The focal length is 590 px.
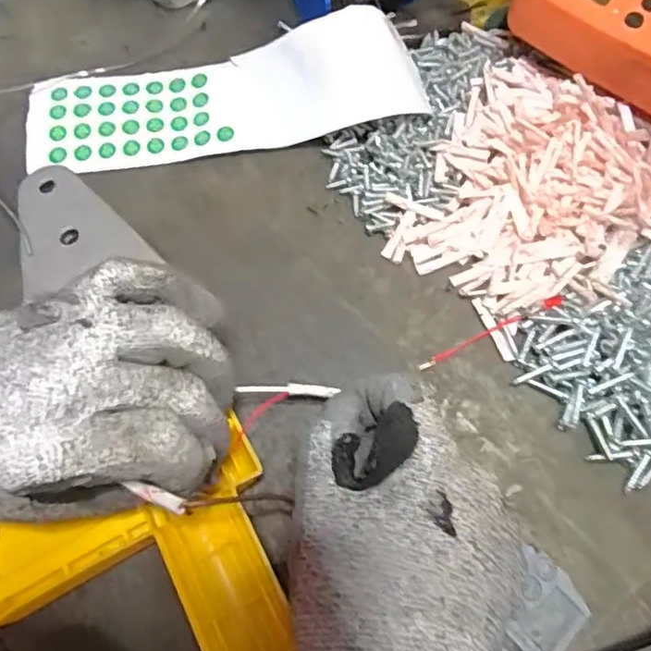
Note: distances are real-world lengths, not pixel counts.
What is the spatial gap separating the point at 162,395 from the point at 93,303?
4.1 centimetres

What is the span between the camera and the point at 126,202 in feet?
1.02

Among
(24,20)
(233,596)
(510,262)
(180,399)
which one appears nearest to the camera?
(180,399)

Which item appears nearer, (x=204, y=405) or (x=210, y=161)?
(x=204, y=405)

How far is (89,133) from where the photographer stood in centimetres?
31.8

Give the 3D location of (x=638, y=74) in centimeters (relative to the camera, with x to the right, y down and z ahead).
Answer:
(14.5, -11.7, 26.1)

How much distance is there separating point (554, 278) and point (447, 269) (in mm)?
51

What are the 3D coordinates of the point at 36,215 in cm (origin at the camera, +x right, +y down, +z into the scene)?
(-14.1, -5.5, 28.9)

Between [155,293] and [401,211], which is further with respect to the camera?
[401,211]

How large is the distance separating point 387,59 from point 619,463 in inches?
8.86

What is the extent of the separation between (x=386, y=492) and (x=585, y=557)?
4.49 inches

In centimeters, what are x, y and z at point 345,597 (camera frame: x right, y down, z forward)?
(0.6, 8.2, 18.4)

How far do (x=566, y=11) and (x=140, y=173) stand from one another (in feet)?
0.75

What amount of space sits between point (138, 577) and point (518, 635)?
157 mm

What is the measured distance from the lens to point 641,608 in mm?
245

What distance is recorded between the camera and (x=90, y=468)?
0.604 feet

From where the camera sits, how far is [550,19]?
10.66 inches

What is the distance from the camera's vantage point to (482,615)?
0.19 metres

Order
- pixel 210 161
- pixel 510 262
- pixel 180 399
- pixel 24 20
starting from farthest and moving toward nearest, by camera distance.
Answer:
pixel 24 20
pixel 210 161
pixel 510 262
pixel 180 399

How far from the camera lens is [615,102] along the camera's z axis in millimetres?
284

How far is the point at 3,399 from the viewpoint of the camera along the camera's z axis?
0.19 metres

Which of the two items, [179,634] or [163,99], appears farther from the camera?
[163,99]

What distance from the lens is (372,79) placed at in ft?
0.97
